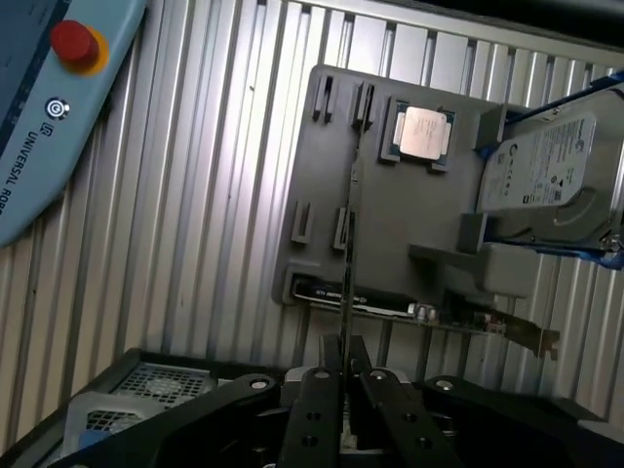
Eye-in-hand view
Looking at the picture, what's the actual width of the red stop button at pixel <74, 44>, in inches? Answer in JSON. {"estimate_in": 1.1}
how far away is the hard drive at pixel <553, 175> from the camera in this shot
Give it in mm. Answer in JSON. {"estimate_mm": 260}
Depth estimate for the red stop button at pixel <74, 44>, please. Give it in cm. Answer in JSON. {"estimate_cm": 27.3}
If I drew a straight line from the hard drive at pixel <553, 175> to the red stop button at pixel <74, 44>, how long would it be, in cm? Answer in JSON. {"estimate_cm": 35.0}
